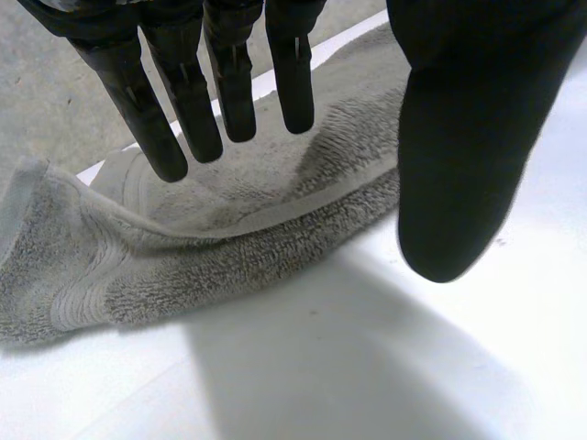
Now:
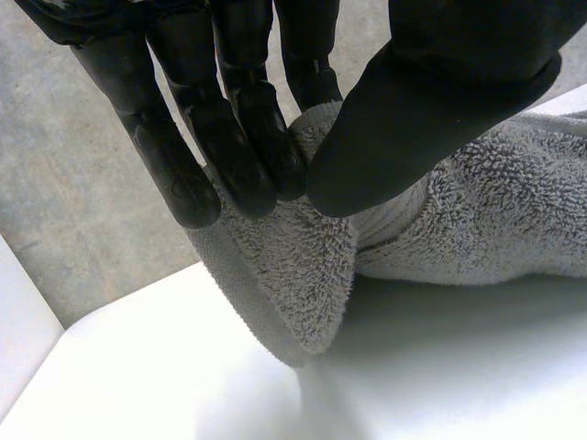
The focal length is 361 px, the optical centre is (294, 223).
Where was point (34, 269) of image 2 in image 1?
out of view
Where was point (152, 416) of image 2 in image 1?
out of view
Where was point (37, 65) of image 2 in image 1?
out of view
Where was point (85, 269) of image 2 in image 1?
out of view
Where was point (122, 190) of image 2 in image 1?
out of view
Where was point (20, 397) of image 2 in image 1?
out of view
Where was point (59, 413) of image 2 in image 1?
out of view
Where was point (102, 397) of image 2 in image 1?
out of view
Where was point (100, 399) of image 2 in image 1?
out of view
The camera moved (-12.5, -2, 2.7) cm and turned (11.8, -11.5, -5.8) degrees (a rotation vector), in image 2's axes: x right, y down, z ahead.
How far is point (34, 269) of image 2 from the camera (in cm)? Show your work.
In image 1: out of view, so can't triangulate
Estimated depth ≈ 55.1 cm
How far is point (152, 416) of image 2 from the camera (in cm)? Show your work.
In image 1: out of view, so can't triangulate
Estimated depth ≈ 30.7 cm
